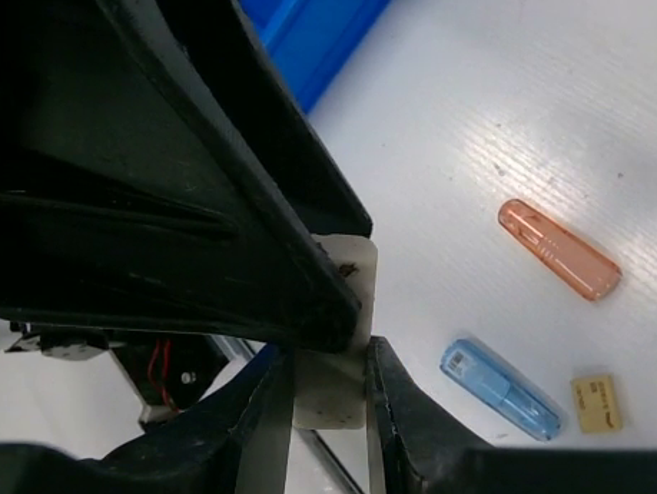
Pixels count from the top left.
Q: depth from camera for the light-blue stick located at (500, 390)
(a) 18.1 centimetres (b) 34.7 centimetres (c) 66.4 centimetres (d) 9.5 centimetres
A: (b) 34.7 centimetres
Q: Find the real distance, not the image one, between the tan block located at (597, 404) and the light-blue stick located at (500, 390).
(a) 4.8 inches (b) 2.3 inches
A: (b) 2.3 inches
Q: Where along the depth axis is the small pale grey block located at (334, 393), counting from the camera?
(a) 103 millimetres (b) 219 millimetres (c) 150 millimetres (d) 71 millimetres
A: (c) 150 millimetres
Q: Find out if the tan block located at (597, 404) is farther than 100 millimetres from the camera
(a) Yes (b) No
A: (a) Yes
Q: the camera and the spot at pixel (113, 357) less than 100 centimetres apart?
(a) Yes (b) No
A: (a) Yes
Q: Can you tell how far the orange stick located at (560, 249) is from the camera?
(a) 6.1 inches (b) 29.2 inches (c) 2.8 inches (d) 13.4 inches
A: (d) 13.4 inches
